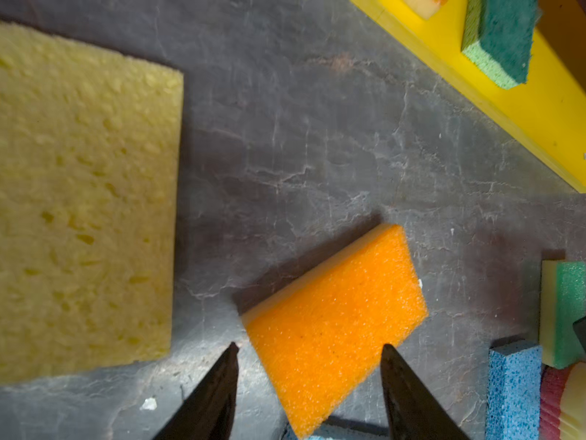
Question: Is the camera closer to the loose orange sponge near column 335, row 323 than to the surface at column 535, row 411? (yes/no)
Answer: yes

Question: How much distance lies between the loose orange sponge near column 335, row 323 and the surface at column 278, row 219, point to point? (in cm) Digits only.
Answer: 6.6

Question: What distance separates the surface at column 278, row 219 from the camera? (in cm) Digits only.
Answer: 15.1

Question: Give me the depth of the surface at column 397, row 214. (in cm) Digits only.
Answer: 18.8

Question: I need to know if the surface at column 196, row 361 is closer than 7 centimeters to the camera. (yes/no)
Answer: no

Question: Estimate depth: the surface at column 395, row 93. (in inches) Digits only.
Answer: 7.3

